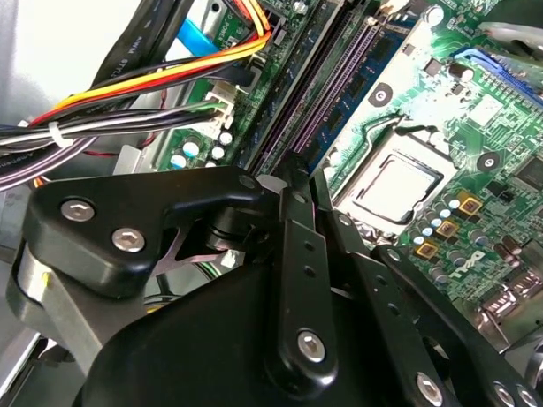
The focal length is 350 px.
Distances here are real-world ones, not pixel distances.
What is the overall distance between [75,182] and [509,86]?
186 mm

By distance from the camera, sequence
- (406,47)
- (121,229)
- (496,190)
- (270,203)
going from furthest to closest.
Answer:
1. (496,190)
2. (406,47)
3. (270,203)
4. (121,229)

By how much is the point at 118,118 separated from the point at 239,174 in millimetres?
45

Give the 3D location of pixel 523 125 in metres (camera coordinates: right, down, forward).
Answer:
(0.130, -0.040, 0.177)

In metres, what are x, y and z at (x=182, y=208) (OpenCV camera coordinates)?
(-0.024, 0.001, 0.094)

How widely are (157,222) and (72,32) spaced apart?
141mm

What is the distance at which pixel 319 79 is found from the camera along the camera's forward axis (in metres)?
0.157

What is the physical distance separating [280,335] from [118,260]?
0.035m

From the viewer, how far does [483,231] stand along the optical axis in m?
0.213

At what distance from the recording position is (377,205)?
0.639 feet

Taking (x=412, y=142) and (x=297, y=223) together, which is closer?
(x=297, y=223)

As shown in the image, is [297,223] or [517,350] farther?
[517,350]

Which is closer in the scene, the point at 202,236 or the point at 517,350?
the point at 202,236

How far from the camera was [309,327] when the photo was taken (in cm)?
7.0

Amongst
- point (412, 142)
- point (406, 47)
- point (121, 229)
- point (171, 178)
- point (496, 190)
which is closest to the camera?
point (121, 229)

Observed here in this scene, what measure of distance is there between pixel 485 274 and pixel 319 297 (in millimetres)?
205

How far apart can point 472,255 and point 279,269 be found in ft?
0.626

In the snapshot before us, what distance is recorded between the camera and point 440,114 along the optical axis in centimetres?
17.2

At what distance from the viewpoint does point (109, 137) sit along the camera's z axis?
0.624 feet

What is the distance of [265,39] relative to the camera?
0.124m

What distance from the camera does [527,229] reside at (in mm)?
214

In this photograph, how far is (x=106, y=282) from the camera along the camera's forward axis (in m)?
0.070

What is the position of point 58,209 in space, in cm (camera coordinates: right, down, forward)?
(-4.4, 0.1, 7.3)
